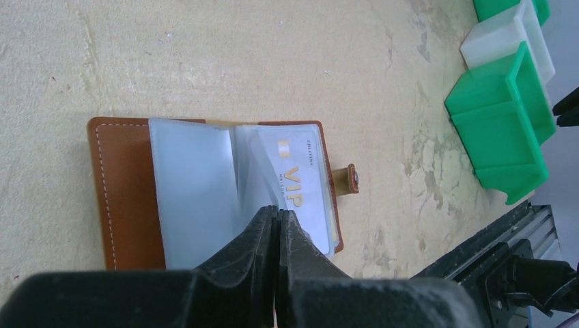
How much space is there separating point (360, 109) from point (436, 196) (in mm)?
152

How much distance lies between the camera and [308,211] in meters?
0.20

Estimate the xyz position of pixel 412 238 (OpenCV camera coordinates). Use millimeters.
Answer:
(123, 75, 301)

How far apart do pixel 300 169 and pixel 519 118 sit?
294mm

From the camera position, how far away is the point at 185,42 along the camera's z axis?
0.596ft

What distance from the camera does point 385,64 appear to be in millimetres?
317

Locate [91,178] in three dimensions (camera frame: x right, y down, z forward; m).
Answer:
(-0.098, 0.007, 0.142)

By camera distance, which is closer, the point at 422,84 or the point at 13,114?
the point at 13,114

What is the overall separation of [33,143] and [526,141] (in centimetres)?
45.2

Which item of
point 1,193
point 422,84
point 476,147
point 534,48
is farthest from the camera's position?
point 534,48

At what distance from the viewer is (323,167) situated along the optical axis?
0.21 m

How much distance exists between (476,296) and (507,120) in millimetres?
217

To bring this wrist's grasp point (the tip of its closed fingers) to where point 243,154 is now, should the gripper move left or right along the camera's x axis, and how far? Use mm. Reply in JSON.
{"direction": "left", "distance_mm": 22}

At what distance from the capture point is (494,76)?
1.164 ft

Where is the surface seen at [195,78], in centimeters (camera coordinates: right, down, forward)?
(-6.1, -5.4, 18.2)

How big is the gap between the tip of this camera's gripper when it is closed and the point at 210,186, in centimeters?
4.1

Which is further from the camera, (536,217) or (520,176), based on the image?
(536,217)

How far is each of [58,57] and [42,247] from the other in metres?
0.09

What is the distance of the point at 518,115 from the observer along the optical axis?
335 millimetres

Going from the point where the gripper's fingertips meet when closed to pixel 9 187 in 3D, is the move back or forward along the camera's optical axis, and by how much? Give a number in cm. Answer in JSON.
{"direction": "back", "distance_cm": 2.4}

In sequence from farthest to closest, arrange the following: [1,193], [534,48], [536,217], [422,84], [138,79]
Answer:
[536,217]
[534,48]
[422,84]
[138,79]
[1,193]

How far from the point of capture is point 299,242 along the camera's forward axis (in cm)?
9.5

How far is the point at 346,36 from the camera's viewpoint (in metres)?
0.28

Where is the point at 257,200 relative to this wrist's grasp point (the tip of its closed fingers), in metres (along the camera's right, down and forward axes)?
(-0.013, -0.004, 0.020)

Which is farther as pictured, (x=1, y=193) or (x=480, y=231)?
(x=480, y=231)

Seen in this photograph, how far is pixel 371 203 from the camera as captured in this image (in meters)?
0.27

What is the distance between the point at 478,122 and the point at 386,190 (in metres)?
0.19
